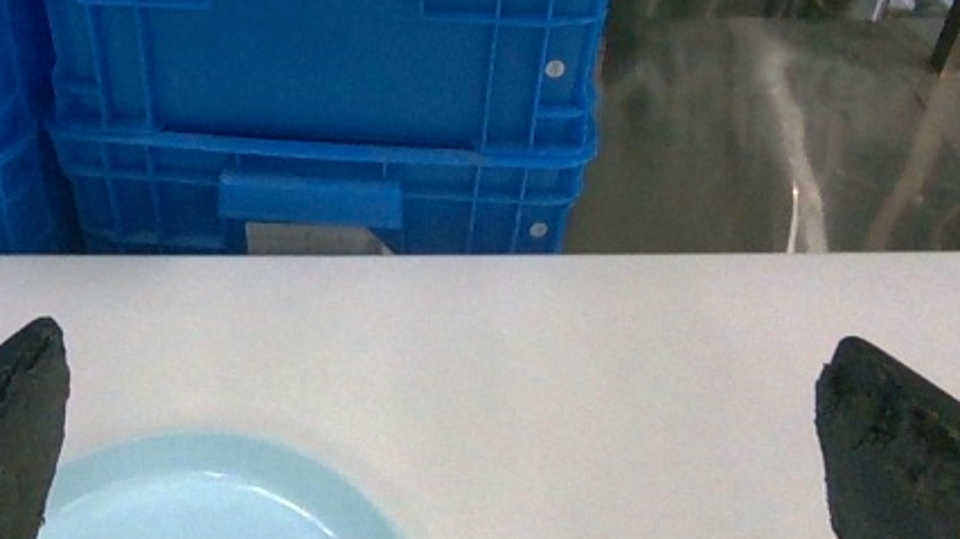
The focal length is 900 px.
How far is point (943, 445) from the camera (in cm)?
8.1
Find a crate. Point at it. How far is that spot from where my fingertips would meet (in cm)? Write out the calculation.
Where the fingertips would meet: at (442, 355), depth ≈ 10.1 cm
Crate: at (152, 192), depth ≈ 52.6 cm
Forward = object depth − fingertip depth = 52.6 − 10.1 = 42.5 cm
Right of the fingertips ≈ -13.1 cm
Down from the fingertips ≈ 0.2 cm
Distance = √(forward² + right² + down²) = √(42.5² + (-13.1)² + 0.2²) = 44.5 cm
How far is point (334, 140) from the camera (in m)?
0.511
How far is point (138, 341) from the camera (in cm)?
44.3
